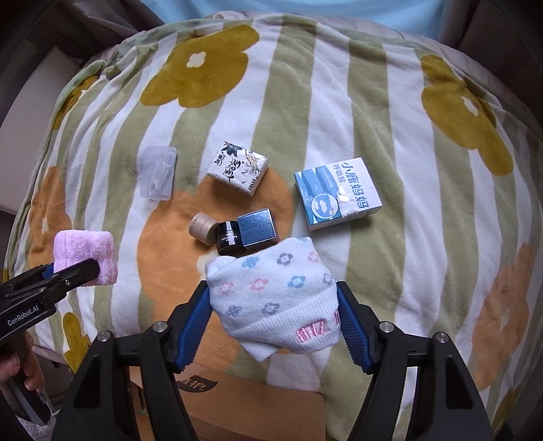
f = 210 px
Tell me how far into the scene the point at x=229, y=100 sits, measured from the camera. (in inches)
12.2 inches.
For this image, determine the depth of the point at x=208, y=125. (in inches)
12.1 inches.
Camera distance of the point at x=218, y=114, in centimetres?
30.8 centimetres.
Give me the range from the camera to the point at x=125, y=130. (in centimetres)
33.9 centimetres.
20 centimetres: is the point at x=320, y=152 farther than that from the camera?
Yes.
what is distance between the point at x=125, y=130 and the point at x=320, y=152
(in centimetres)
40.0 centimetres.
